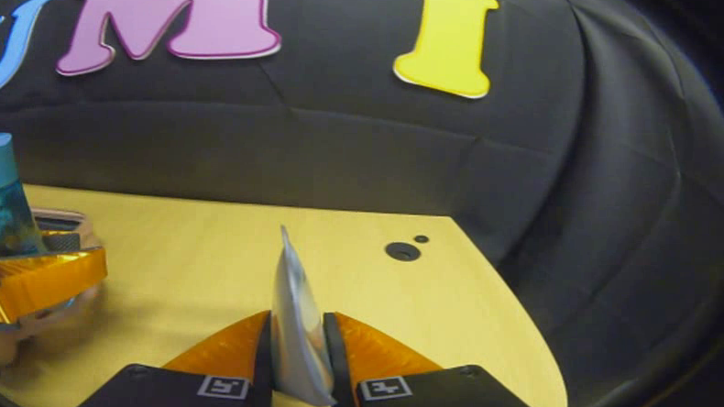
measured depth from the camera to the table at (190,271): 13 inches
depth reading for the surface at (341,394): 3 inches
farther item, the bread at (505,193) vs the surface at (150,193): not found
